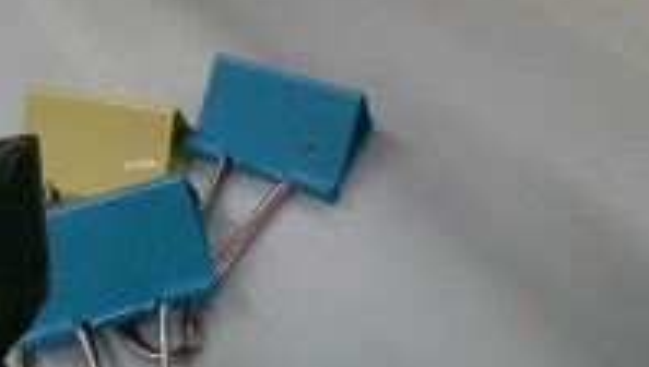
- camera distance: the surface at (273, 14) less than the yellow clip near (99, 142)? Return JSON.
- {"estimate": false}
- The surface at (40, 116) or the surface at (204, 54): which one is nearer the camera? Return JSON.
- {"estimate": "surface at (40, 116)"}
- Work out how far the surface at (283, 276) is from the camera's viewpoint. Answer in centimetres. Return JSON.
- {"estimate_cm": 16.8}
